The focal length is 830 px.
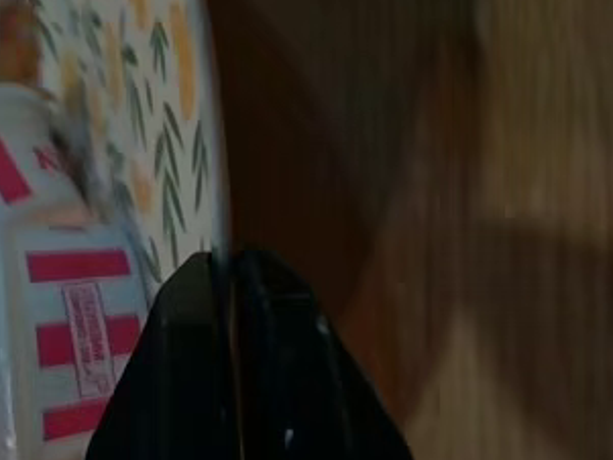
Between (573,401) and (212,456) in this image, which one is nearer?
(212,456)

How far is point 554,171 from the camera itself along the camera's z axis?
0.114 metres

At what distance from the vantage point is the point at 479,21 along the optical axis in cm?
12.3

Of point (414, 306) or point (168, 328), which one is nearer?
point (168, 328)

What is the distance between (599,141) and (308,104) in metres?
0.064

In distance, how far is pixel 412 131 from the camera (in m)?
0.136

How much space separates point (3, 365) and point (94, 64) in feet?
0.244

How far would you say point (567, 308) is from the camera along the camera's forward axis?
11.4cm

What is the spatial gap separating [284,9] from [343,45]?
2.3 cm

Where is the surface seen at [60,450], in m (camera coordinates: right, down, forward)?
(-0.050, 0.045, 0.166)

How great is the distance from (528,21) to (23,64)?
20.8cm

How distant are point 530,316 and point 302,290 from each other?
0.129 ft

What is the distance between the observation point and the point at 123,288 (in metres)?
0.177

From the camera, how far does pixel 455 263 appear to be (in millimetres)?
131

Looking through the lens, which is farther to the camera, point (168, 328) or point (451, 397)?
point (451, 397)

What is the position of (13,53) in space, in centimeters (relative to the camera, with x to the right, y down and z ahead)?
(-10.2, -6.1, 27.4)

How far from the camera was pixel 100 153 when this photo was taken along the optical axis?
0.202 m

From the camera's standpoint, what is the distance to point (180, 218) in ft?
0.475

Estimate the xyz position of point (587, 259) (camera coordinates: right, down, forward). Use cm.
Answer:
(3.5, 0.3, 11.1)

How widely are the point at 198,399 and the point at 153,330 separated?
1.2 cm

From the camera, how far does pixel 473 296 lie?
128mm
